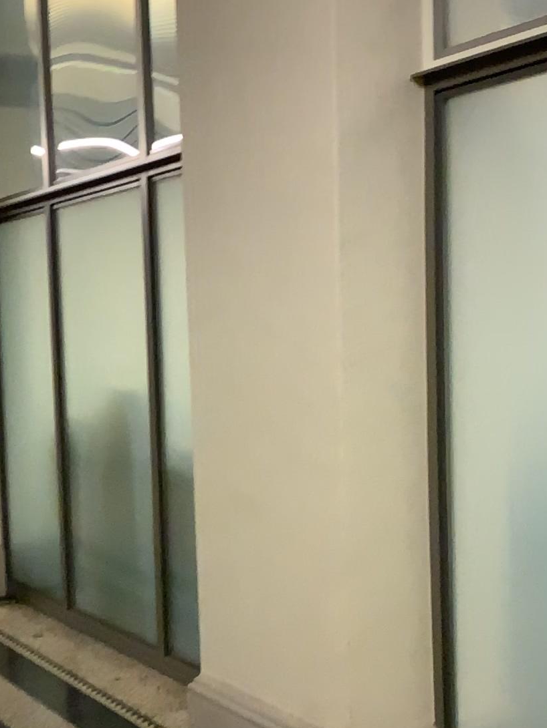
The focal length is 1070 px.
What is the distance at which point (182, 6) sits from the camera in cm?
347

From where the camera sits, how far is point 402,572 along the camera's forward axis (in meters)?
3.08

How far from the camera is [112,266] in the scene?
4827mm

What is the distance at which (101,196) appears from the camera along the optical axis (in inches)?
193

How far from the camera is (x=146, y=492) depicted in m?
4.60

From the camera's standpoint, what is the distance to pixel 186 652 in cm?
448

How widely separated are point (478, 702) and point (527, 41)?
71.2 inches

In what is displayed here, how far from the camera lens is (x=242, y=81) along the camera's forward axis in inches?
130

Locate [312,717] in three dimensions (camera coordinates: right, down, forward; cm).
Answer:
(12, 105, 314)

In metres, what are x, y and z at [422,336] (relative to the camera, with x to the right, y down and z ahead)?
(0.43, -0.08, 3.15)

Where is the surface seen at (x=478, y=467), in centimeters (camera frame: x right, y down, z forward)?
(58, 29, 304)

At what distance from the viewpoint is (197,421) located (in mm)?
3576

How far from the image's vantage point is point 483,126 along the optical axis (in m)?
3.01

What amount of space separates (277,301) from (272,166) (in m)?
0.40

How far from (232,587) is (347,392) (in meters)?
0.85
